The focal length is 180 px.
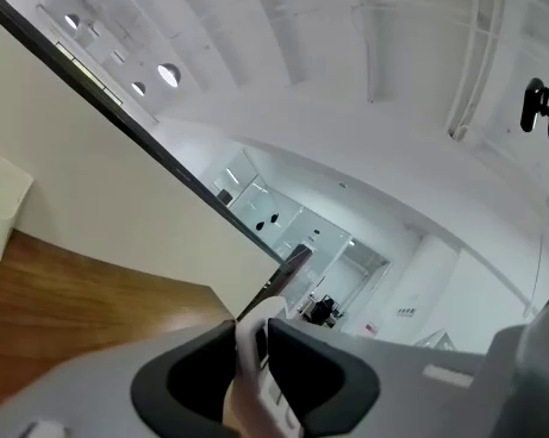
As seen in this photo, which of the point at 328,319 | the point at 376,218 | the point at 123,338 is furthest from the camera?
the point at 328,319

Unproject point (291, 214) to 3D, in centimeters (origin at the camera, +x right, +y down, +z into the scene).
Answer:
(38.9, -10.0, 419.6)

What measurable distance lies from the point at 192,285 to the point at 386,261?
147.00 inches

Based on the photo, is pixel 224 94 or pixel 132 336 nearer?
pixel 132 336

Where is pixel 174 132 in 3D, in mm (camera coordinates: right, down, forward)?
(-2492, -2259, 3980)

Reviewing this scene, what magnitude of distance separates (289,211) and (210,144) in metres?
2.268

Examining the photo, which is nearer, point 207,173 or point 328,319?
point 207,173

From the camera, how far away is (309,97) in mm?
2728

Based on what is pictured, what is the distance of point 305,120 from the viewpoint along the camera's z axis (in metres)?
2.499

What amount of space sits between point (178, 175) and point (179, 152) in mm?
3949

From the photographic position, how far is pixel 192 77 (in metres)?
3.360

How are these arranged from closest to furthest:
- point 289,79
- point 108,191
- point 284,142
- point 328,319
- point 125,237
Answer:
point 108,191, point 125,237, point 284,142, point 289,79, point 328,319

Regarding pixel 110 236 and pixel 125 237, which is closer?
pixel 110 236

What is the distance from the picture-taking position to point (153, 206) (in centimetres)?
34.4

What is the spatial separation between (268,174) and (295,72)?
2392 millimetres

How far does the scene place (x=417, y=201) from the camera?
1.511m

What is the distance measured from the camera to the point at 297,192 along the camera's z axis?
13.780 feet

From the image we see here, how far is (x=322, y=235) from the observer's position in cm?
375.7

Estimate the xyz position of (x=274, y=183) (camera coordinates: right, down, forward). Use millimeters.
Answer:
(5, -887, 4501)

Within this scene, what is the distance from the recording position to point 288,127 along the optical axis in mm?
2549

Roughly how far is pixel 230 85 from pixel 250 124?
166.8cm

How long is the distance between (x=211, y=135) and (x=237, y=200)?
1.719 meters

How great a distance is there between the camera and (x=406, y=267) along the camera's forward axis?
289.4 centimetres
